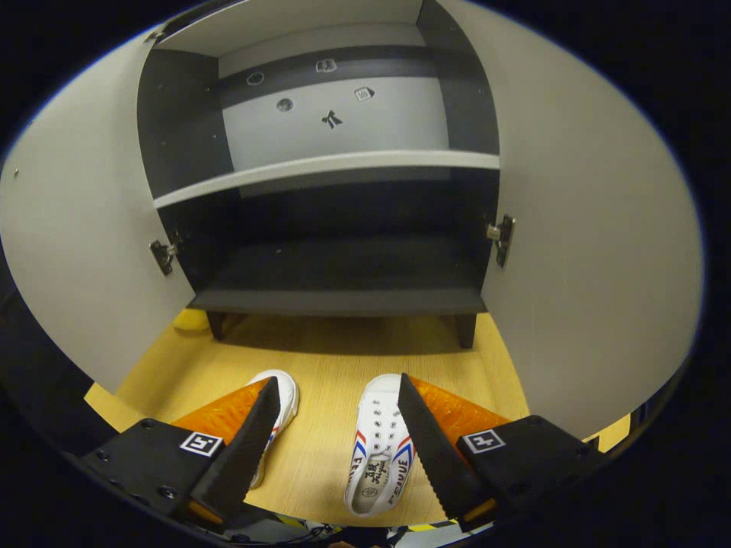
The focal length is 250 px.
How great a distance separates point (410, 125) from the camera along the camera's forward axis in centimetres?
40.9

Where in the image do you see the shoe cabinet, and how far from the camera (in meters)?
(336,304), 0.303 meters

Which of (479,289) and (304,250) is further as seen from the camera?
(304,250)

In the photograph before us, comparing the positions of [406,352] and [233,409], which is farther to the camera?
[406,352]

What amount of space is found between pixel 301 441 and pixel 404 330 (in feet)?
0.865

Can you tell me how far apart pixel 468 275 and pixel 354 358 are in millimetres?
226

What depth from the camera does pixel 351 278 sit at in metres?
0.355

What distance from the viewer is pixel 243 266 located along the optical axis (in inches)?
16.13

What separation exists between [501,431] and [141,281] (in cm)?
40.3

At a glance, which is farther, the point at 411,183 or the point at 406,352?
the point at 411,183

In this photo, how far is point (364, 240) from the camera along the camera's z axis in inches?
18.64

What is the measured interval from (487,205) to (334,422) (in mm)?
367

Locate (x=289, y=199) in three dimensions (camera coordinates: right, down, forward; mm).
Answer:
(-158, -183, 478)

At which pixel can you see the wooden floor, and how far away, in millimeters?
(321, 358), 364 millimeters

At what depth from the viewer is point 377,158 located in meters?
0.199

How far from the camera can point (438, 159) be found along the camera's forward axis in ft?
0.638

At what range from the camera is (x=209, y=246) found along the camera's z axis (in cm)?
38.3

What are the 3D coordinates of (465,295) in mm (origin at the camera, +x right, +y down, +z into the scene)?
(133, 31, 301)

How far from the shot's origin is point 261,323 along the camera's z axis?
0.438 meters
